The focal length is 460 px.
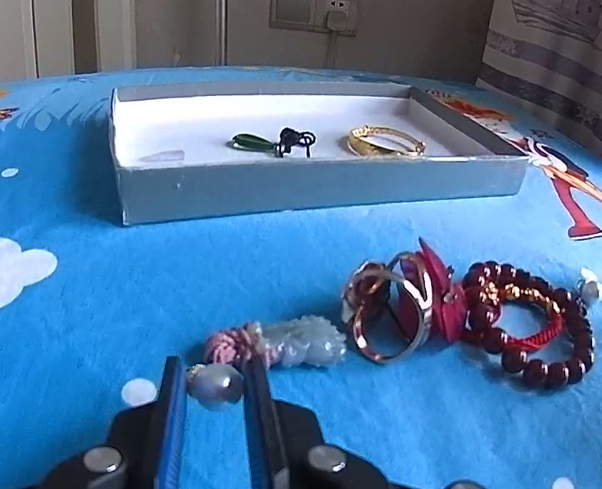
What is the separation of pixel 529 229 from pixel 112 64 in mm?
781

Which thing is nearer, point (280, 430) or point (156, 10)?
point (280, 430)

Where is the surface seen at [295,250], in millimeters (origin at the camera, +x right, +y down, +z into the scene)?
(-3, 3, 239)

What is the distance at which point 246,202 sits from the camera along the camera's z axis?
25.5cm

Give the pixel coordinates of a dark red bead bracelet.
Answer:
(536, 320)

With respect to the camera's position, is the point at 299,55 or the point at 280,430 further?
the point at 299,55

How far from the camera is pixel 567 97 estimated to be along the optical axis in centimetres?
62.5

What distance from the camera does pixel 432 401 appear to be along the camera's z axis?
0.168 meters

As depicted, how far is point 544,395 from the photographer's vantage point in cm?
17.5

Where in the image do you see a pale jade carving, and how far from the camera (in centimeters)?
[311,344], 17.1 centimeters

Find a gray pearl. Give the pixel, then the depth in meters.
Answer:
(217, 389), 0.113 meters

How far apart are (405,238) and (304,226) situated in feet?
0.196

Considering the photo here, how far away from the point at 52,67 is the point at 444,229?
0.839 metres

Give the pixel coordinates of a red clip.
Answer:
(438, 283)

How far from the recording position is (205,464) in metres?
0.133

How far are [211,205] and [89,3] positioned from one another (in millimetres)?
745

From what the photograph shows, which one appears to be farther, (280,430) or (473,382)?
(473,382)

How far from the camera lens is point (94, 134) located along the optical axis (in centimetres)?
34.4

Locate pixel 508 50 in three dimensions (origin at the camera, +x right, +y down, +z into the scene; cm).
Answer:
(35.6, -31.5, 66.5)

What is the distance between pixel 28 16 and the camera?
2.332 ft

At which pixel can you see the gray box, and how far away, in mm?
[315,196], 270 mm

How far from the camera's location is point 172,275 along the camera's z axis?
0.686ft
